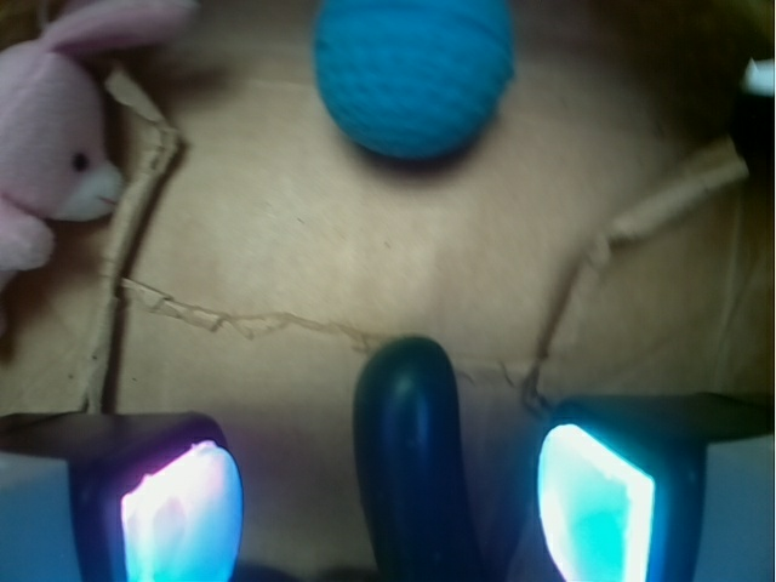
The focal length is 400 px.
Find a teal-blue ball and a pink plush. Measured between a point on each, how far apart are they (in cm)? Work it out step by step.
Teal-blue ball: pixel (414, 73), depth: about 6.5 cm
Pink plush: pixel (57, 175), depth: about 7.8 cm
Difference in the image plane: about 7.3 cm
Depth difference = 7.8 - 6.5 = 1.3 cm
Straight-line distance = sqrt(difference in the image plane^2 + depth difference^2) = sqrt(7.3^2 + 1.3^2) = 7.4 cm
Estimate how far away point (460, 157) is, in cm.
9.9
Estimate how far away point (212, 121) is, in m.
0.100
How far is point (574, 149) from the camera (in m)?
0.099
